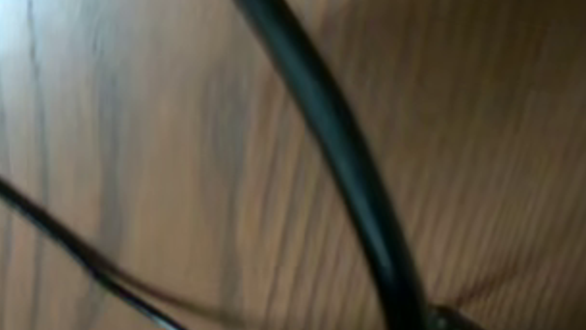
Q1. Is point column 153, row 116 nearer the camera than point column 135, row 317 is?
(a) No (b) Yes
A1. (b) Yes

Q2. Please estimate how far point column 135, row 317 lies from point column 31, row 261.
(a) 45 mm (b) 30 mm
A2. (a) 45 mm

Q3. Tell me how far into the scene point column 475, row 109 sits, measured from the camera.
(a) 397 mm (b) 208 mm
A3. (b) 208 mm

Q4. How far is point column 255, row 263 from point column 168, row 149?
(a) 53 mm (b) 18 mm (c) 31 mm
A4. (a) 53 mm

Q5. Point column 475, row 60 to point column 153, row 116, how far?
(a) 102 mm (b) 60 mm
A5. (a) 102 mm

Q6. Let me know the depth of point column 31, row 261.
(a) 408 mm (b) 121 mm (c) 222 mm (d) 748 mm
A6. (c) 222 mm

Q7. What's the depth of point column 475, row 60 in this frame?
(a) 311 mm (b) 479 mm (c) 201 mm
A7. (c) 201 mm

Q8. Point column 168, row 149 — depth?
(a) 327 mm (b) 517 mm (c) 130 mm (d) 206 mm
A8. (d) 206 mm

